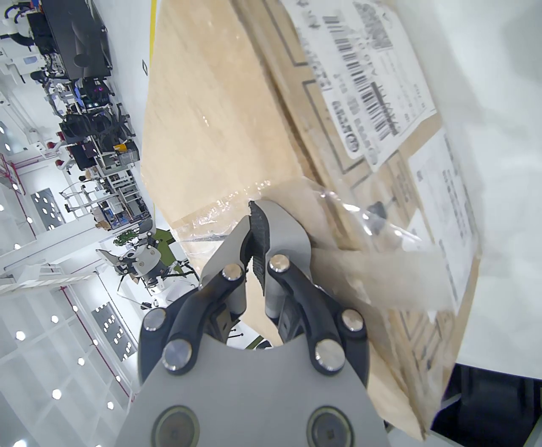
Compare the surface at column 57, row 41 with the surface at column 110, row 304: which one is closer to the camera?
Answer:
the surface at column 57, row 41
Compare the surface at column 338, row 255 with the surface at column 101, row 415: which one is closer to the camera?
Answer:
the surface at column 338, row 255
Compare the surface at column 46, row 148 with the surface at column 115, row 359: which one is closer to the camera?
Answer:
the surface at column 46, row 148
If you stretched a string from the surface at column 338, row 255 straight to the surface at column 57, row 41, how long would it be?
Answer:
approx. 3.99 m
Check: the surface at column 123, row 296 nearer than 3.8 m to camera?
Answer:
nope
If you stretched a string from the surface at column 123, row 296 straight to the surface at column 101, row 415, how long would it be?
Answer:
approx. 2.73 m
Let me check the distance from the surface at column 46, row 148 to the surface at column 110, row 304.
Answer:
approx. 4.33 m
